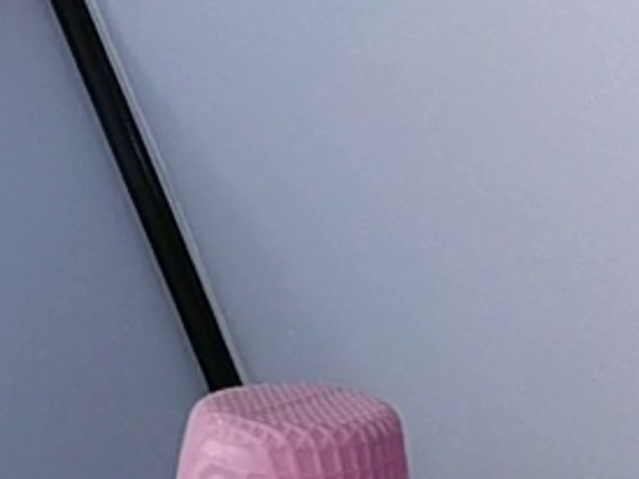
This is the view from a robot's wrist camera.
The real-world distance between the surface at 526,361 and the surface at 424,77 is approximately 25.4 centimeters.
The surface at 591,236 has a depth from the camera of 59.9 centimeters.
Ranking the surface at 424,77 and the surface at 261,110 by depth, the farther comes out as the surface at 261,110.
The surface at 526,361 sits 67.1 centimeters from the camera.
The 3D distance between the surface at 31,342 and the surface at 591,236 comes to 58.3 centimeters.
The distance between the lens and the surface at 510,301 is 66.6 centimeters.
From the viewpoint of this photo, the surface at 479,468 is 73.6 centimeters away.
